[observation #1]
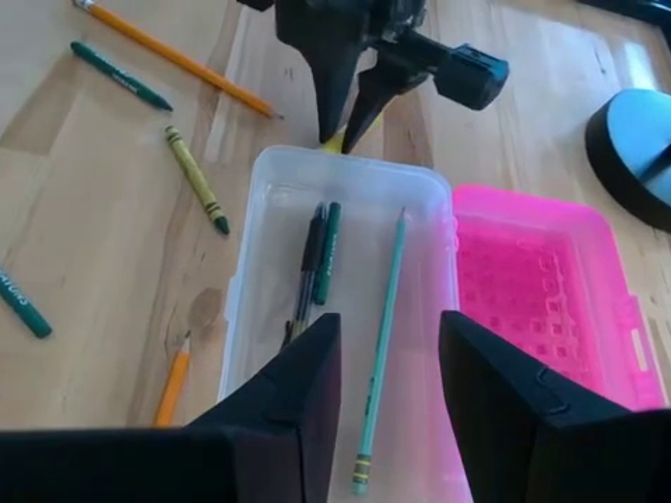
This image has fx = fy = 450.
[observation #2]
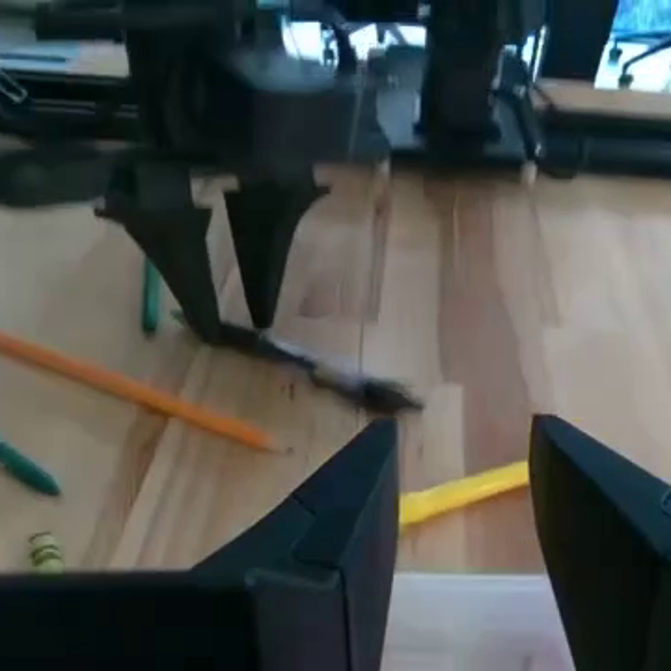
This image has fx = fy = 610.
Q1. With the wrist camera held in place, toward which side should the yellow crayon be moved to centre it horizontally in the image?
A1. left

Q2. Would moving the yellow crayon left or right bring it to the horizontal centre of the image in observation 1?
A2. right

